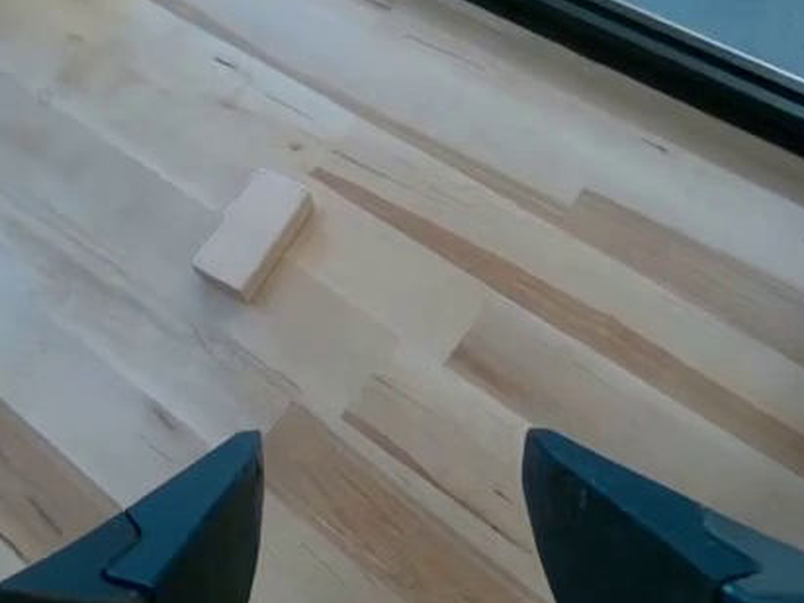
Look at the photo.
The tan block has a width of 3.4 cm.
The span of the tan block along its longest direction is 6.3 cm.
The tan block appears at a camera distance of 30.0 cm.
